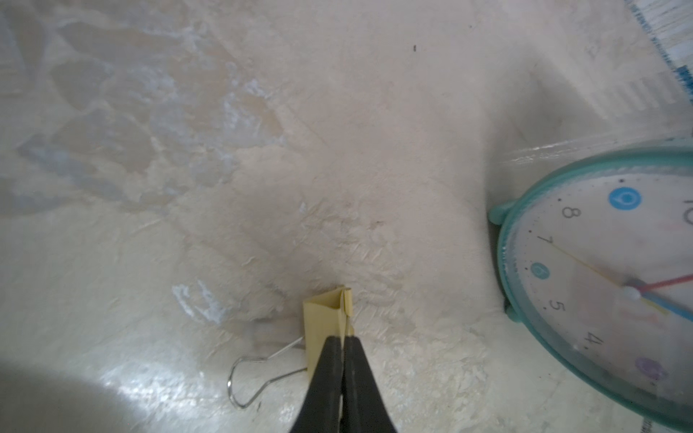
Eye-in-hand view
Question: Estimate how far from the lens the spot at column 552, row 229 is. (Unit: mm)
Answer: 138 millimetres.

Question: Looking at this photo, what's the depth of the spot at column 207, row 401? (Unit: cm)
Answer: 10.9 centimetres.

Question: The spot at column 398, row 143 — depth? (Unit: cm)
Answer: 14.8 centimetres.

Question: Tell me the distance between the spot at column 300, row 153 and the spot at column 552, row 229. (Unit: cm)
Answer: 14.6 centimetres.

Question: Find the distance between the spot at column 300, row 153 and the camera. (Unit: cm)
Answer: 12.5 centimetres.

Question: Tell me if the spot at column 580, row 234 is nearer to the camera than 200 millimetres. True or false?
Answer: True.

